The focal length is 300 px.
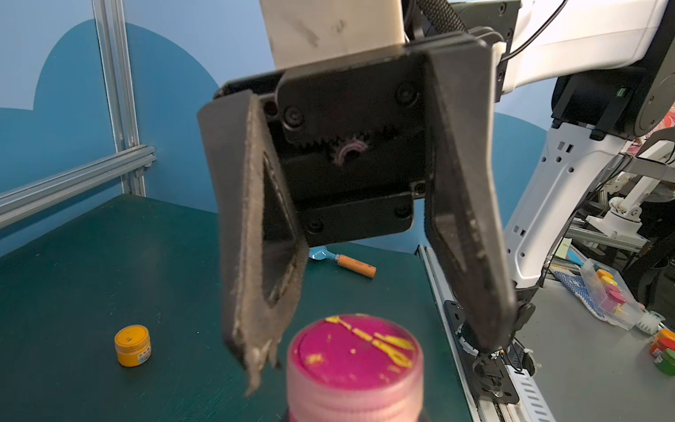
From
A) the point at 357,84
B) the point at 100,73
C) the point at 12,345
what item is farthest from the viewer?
the point at 100,73

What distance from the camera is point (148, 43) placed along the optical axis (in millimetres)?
612

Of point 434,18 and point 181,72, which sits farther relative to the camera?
point 181,72

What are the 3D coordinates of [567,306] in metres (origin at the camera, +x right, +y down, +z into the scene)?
(0.531, 0.206, 0.650)

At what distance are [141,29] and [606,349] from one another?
1.065 meters

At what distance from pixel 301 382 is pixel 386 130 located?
0.281 feet

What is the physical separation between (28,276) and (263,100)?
0.531 m

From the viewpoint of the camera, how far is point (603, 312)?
24.62 inches

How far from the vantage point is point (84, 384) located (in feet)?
1.030

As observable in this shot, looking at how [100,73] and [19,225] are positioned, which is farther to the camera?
[100,73]

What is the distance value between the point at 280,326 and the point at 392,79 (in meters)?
0.085

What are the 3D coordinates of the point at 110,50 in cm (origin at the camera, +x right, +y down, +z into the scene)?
(-41.5, -27.2, 59.0)

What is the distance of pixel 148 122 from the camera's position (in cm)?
66.4

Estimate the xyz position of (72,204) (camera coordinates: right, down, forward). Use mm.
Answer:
(-473, -10, 556)

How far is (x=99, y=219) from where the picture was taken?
57.5 cm

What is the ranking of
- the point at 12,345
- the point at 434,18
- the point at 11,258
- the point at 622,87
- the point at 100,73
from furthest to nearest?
the point at 100,73 > the point at 11,258 > the point at 12,345 > the point at 622,87 > the point at 434,18

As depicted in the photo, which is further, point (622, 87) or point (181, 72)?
point (181, 72)

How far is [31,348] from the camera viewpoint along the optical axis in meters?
0.338

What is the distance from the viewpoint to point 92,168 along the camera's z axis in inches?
22.46

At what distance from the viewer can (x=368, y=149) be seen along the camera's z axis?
0.119 m

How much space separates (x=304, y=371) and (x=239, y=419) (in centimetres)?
32.4

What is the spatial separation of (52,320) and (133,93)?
445 mm

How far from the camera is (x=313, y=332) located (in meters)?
0.074
